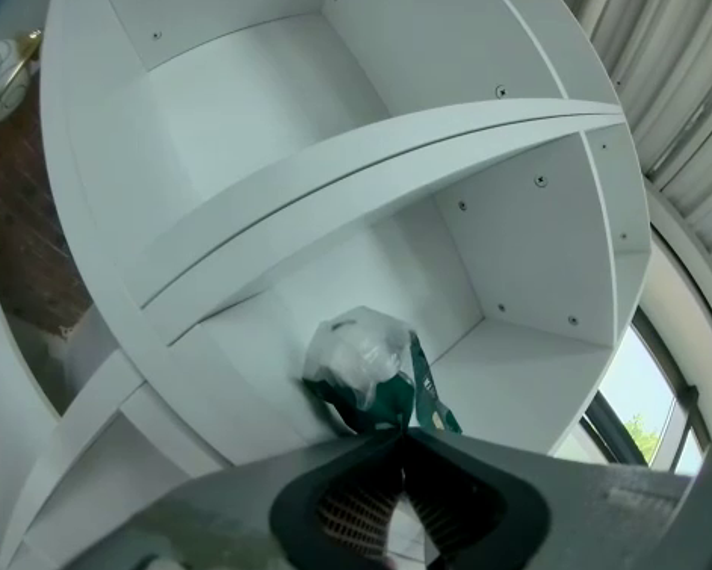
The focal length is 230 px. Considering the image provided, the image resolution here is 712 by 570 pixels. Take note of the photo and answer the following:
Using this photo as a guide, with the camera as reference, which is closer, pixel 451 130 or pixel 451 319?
pixel 451 130

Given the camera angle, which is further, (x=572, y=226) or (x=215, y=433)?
(x=572, y=226)

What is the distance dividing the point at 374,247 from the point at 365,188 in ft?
0.800

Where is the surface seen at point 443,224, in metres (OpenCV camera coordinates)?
(0.139, -0.100, 0.348)

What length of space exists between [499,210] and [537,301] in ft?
0.449

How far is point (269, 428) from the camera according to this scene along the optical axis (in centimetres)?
7.3

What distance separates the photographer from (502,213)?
244 mm

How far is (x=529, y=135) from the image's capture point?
102 mm

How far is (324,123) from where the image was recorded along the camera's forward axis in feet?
0.961

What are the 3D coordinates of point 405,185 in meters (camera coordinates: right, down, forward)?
(0.018, -0.039, 0.083)

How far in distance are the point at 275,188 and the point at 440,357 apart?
370 millimetres

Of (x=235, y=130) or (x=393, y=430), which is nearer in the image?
(x=393, y=430)

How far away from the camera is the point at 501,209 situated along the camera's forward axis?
24.4cm

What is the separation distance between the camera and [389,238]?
327mm

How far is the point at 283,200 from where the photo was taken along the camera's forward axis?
7.3cm

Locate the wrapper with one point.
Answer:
(359,359)

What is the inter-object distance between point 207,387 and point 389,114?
0.403 m

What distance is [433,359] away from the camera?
0.355 m
